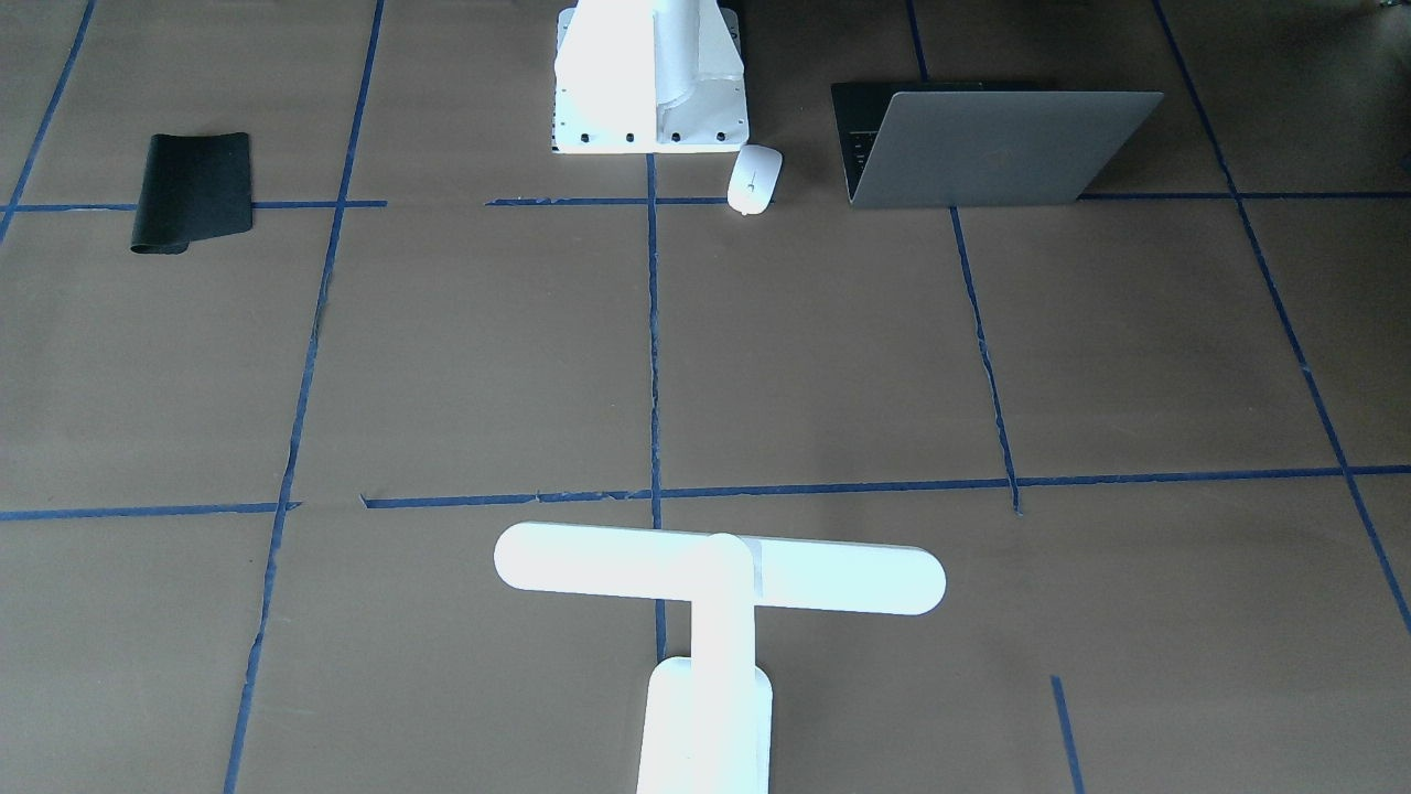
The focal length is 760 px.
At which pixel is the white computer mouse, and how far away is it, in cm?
(754, 175), 99.2 cm
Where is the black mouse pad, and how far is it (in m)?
(193, 188), 0.975 m
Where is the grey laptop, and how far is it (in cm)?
(912, 143), 87.7 cm
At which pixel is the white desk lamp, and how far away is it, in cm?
(709, 717), 42.3 cm
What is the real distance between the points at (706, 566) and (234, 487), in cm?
61.9
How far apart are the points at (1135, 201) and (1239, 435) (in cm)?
34.4
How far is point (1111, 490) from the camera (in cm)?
85.8
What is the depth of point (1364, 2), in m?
1.214
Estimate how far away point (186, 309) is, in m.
0.901
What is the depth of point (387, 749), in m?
0.723
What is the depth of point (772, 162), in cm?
101.0
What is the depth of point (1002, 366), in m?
0.921
